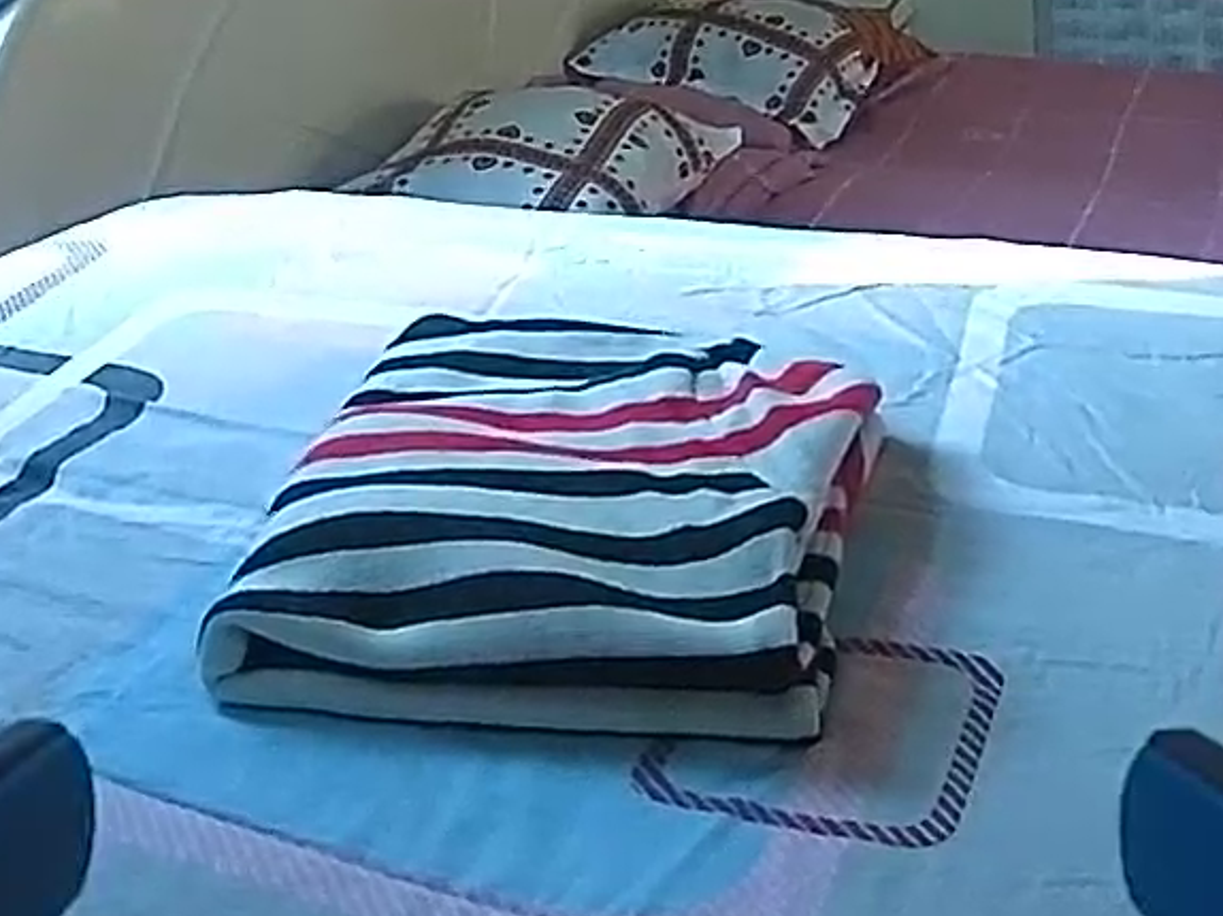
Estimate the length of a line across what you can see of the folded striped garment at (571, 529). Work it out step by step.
Real span: about 21.5 cm
Edges: (270, 501), (845, 556)
Span in pixels = sqrt((845 - 270)^2 + (556 - 501)^2) = 578 px
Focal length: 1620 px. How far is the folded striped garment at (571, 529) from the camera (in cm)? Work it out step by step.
Distance from the camera = focal length * real span / span in pixels = 1620 * 21.5 / 578 = 60.3 cm
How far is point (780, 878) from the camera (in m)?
0.45
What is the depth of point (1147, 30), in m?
2.90
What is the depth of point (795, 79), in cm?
216.9
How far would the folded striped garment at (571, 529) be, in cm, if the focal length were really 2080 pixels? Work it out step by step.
Distance from the camera = focal length * real span / span in pixels = 2080 * 21.5 / 578 = 77.4 cm
